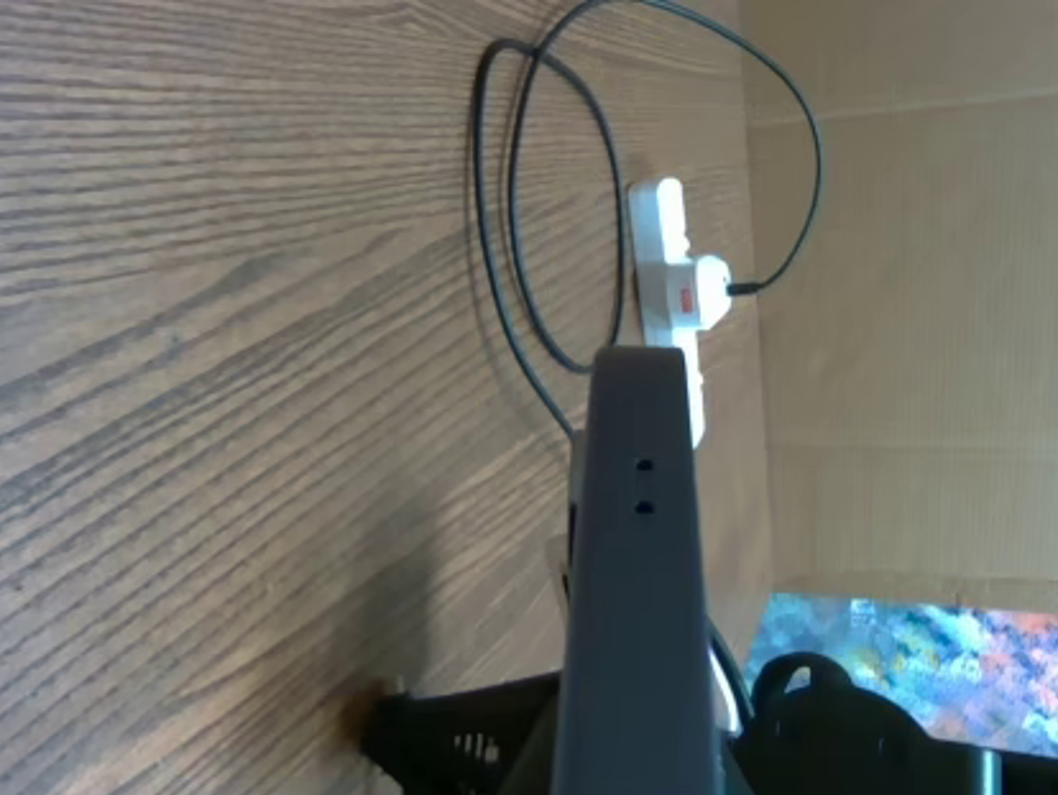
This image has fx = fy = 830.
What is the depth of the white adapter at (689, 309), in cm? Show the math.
True span ≈ 6.4 cm
Edges: (643, 315), (730, 304)
Span in the image = √((730 − 643)² + (315 − 304)²) = 88 px
Depth = focal length × true span ÷ span in the image = 830 × 6.4 ÷ 88 = 60.4 cm
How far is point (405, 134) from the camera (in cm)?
34.9
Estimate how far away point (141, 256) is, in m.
0.235
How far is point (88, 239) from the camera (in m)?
0.220
